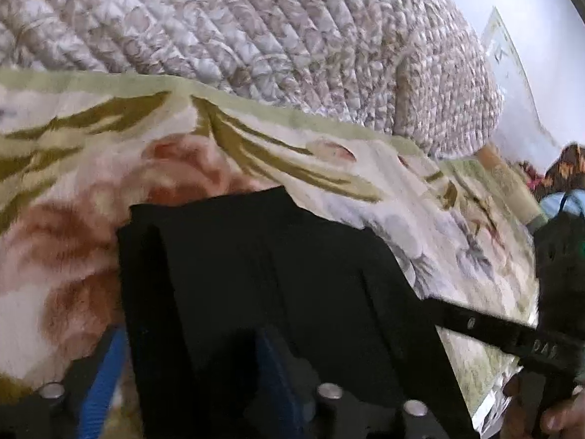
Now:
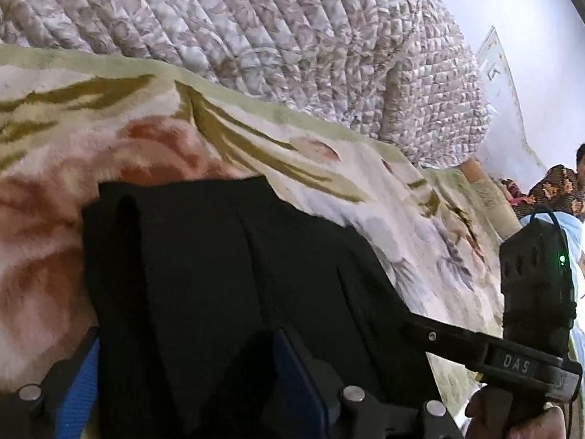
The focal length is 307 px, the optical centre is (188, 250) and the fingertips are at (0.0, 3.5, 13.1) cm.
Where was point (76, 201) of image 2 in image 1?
[109, 223]
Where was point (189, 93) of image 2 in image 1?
[205, 106]
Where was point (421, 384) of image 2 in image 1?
[444, 376]
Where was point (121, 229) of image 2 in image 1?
[147, 252]
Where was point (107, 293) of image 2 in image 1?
[146, 309]
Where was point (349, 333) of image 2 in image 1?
[369, 333]
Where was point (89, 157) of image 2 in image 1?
[117, 179]
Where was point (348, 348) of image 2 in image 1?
[368, 344]
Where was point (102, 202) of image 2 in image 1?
[132, 225]
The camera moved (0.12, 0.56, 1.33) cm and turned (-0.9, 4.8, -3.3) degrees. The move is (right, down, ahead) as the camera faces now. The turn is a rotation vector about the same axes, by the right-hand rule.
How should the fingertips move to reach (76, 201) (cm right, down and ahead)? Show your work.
Match in image 1: (109, 223)
Lens distortion: too large to triangulate
Depth ≈ 16.4 cm
Right of the camera ≈ -6.3 cm
Down from the camera ≈ -2.8 cm
From the fingertips = (right, down, depth) − fingertips = (-6.3, -2.8, 16.4) − (0.0, 3.5, 13.1) = (-6.3, -6.3, 3.3) cm
Between the fingers? no
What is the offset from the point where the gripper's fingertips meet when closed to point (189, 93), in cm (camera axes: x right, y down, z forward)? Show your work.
Match in image 1: (205, 106)
Lens distortion: too large to triangulate
Depth ≈ 29.8 cm
Right of the camera ≈ 0.2 cm
Down from the camera ≈ -16.9 cm
From the fingertips = (right, down, depth) − fingertips = (0.2, -16.9, 29.8) − (0.0, 3.5, 13.1) = (0.2, -20.4, 16.7) cm
Between the fingers? no
